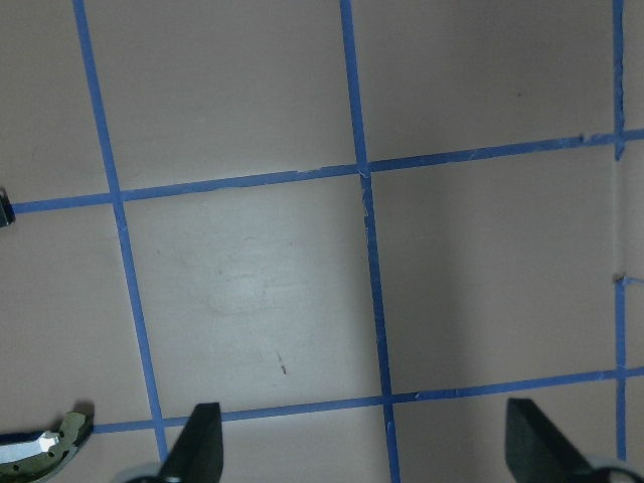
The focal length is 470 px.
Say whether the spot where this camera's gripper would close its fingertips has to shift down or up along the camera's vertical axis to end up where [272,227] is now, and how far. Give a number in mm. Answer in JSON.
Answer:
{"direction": "up", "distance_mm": 71}

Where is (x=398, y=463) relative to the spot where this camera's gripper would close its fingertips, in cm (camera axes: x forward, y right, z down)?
(33.8, 6.6, 18.0)

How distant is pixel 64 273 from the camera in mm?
462

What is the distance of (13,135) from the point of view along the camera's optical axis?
17.29 inches

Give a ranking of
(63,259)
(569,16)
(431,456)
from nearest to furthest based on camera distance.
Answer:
(569,16) < (63,259) < (431,456)

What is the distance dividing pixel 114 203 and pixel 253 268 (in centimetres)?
14.7

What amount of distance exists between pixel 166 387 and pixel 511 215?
15.36 inches

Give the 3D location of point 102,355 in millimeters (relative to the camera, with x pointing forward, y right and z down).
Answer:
(478, -230, 118)

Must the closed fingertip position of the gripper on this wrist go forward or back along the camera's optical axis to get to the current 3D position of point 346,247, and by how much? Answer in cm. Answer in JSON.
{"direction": "forward", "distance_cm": 29.7}

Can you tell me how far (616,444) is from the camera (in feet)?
1.62

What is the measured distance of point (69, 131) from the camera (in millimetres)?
439

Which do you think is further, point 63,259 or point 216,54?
point 63,259

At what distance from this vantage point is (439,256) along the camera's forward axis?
459 millimetres

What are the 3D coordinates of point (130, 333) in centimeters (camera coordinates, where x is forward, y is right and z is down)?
(47.3, -20.0, 9.5)

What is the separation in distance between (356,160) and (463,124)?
0.345 feet

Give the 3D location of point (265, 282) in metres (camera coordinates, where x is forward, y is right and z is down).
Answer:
(0.464, -0.061, 0.042)

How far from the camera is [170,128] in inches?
17.26

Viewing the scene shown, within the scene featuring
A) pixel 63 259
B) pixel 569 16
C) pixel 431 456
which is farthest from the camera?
pixel 431 456

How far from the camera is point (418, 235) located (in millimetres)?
456

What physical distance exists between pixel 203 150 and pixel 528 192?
314 millimetres

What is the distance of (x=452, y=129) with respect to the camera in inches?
17.24

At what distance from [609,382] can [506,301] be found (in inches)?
5.64

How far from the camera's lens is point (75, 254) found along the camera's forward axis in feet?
1.51

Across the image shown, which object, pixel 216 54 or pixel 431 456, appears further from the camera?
pixel 431 456

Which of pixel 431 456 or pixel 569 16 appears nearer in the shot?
pixel 569 16

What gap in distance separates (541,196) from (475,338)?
0.508 feet

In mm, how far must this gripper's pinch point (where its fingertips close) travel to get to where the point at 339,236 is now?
302
